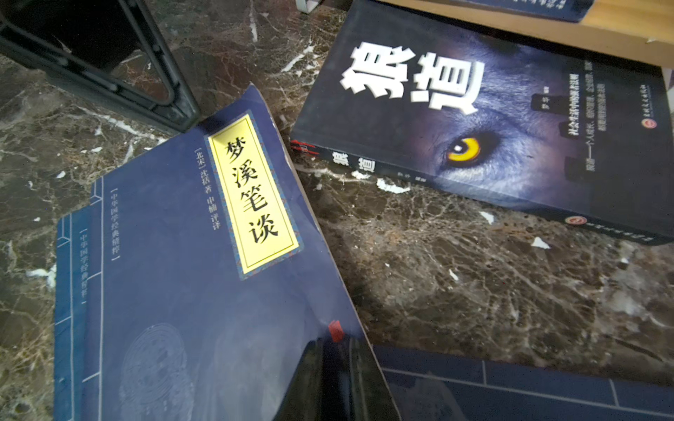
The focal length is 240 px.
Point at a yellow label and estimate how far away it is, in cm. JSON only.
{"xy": [265, 237], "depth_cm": 12.2}
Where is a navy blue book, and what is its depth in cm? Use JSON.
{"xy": [225, 332], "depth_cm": 10.9}
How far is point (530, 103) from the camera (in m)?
0.148
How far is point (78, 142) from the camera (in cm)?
20.3
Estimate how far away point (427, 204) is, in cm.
14.6
